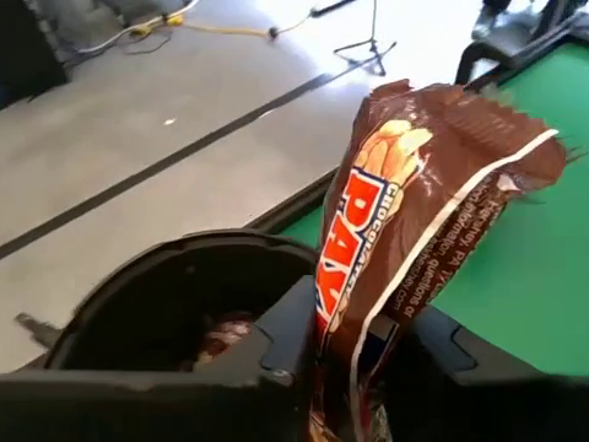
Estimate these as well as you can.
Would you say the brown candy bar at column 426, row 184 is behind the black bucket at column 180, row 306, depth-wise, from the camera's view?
no
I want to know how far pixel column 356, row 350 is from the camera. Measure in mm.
73 mm
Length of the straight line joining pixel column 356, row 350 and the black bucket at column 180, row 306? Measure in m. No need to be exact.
0.22 m
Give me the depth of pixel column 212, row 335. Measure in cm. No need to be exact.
29 cm
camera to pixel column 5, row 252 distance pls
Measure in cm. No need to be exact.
155 cm
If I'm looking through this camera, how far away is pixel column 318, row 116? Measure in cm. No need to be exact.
196 cm
